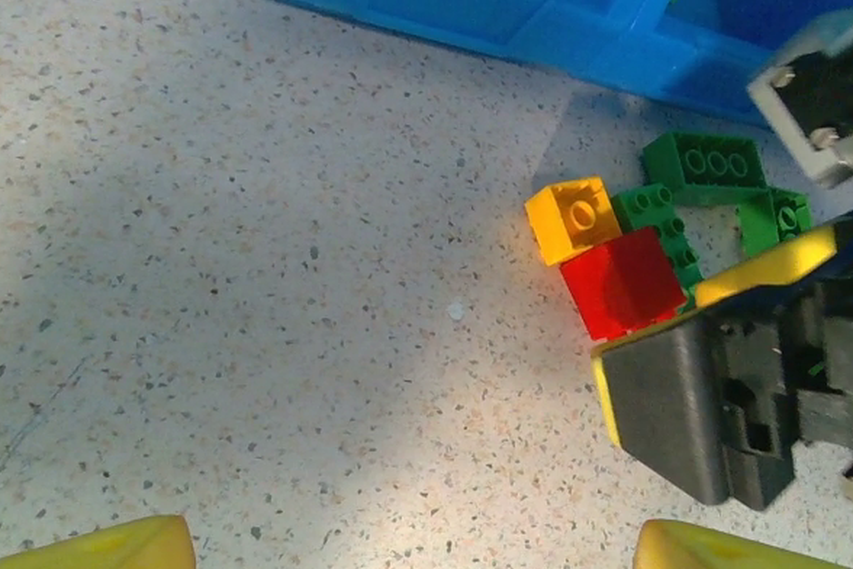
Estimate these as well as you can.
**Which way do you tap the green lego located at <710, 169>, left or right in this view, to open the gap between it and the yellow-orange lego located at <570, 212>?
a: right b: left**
a: right

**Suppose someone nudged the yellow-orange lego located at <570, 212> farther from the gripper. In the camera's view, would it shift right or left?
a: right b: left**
a: right

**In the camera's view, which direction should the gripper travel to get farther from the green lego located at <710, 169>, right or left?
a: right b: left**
b: left

